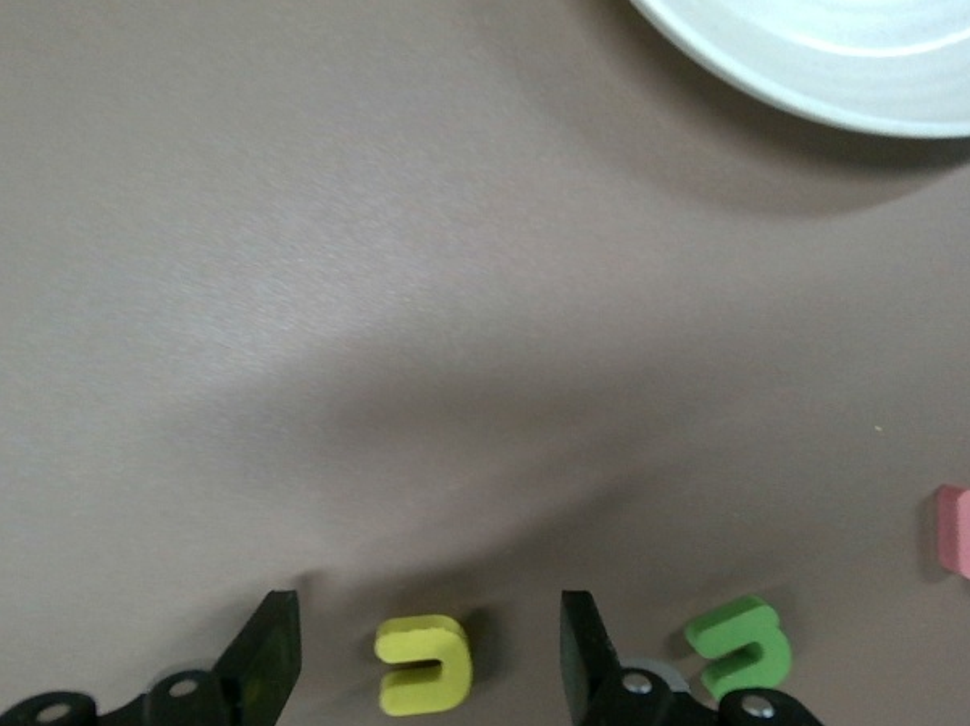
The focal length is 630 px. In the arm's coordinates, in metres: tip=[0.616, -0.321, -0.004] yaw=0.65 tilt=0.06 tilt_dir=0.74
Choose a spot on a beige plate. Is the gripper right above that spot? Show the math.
Beige plate: pixel (819, 42)
Spot straight below the gripper: (429, 610)
Offset right in the image: about 0.105 m
Offset up in the image: about 0.149 m
Image right, in the arm's axes = (cos(yaw), sin(yaw)) = (cos(0.65), sin(0.65)) = (0.796, 0.605)
Image up, in the arm's axes = (-sin(yaw), cos(yaw)) = (-0.605, 0.796)
Move = offset right * image right + offset up * image up = 0.105 * (0.796, 0.605) + 0.149 * (-0.605, 0.796) = (-0.007, 0.182) m
Target = tip + move = (0.616, -0.321) + (-0.007, 0.182) = (0.609, -0.139) m
Length of the move = sqrt((-0.007)^2 + 0.182^2) = 0.182 m
Lined up (within 0.02 m)? 0.182 >= 0.02, so no
